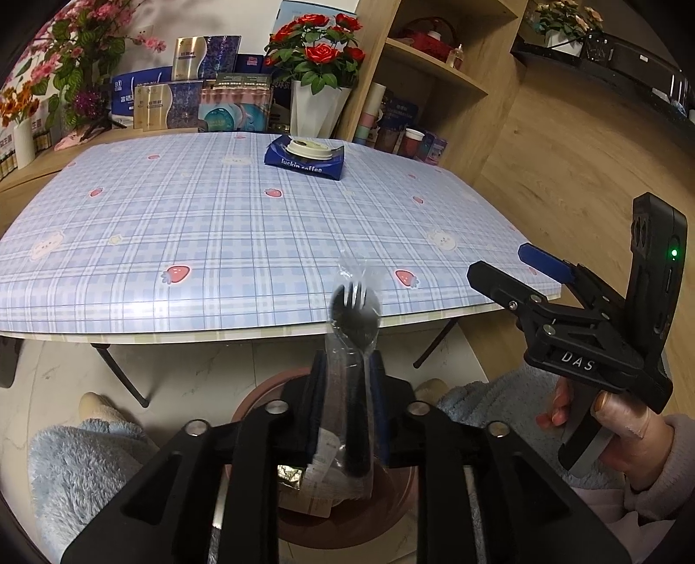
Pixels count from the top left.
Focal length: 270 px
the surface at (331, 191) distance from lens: 43.7 centimetres
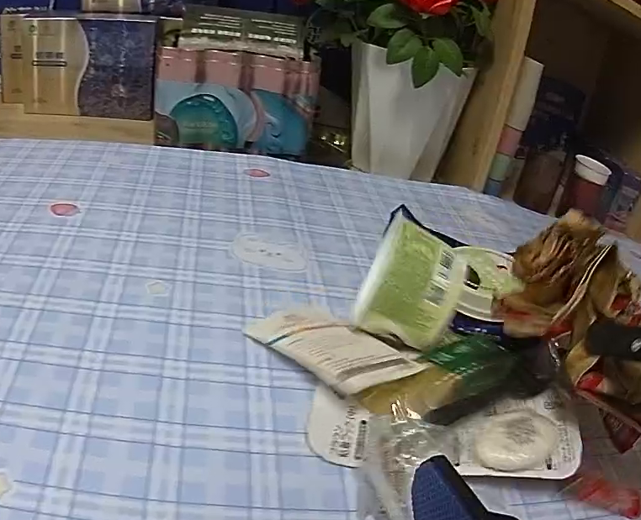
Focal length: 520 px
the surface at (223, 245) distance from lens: 43.5 centimetres
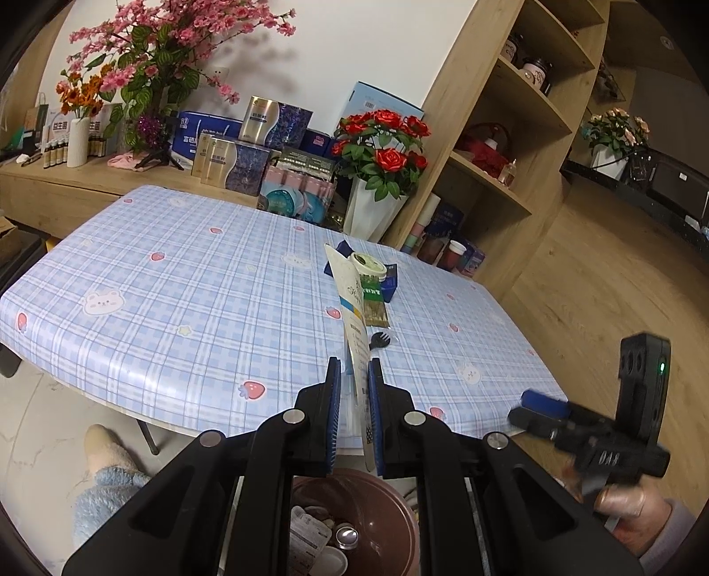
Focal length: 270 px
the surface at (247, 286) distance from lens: 41.9 centimetres
